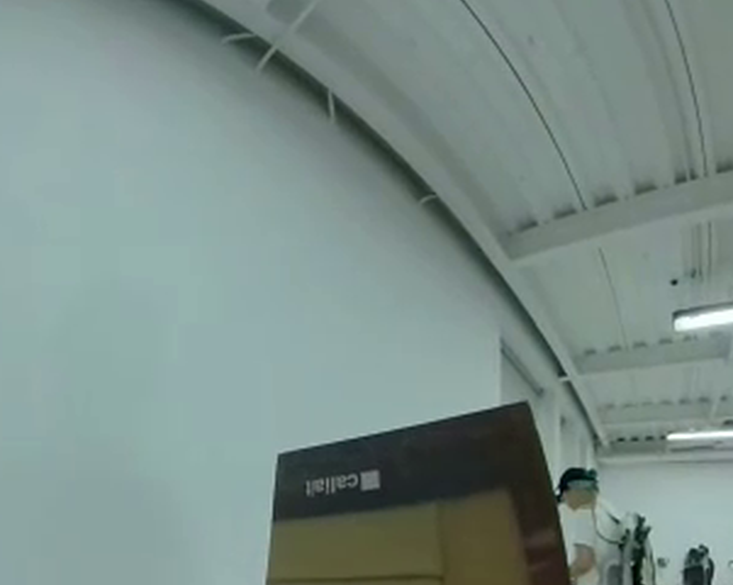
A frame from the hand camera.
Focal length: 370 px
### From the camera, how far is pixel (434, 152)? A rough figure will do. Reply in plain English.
Estimated at 2.03m.

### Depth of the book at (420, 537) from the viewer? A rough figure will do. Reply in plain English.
Somewhere near 0.17m.

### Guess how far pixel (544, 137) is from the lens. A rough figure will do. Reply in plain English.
Pixel (544, 137) sits about 1.90m away.

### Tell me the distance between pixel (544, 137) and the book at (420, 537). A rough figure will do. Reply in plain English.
Just about 2.13m.

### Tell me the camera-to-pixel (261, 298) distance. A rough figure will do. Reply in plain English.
Pixel (261, 298) sits about 1.04m away.

